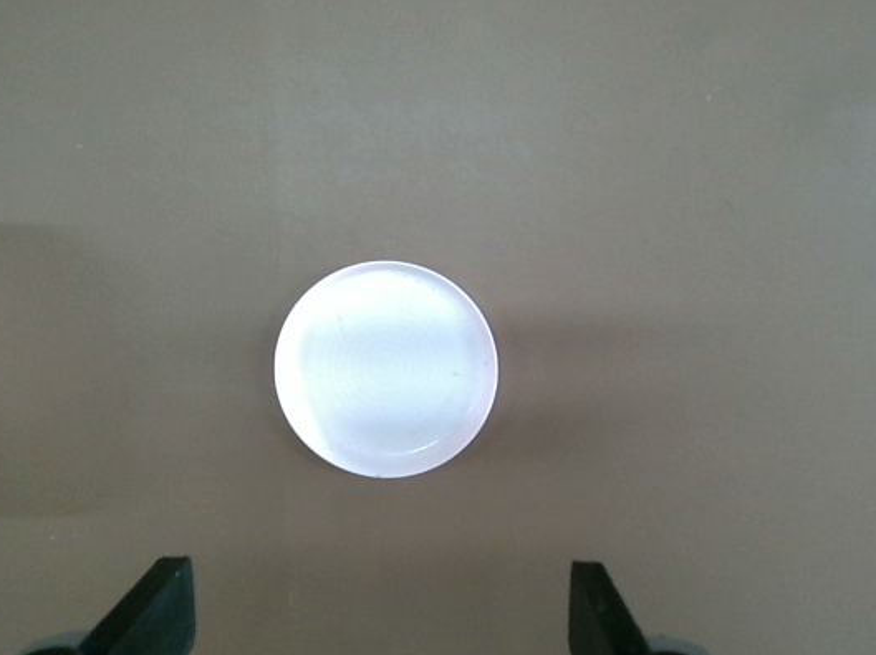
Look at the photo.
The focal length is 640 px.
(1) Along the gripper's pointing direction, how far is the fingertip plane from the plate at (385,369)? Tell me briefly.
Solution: Roughly 38.5 cm ahead of the tips.
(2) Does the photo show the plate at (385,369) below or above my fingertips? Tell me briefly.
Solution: The plate at (385,369) appears above the fingertips in the photo.
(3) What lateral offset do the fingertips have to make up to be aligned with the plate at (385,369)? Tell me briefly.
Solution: 2.5 cm left, roughly.
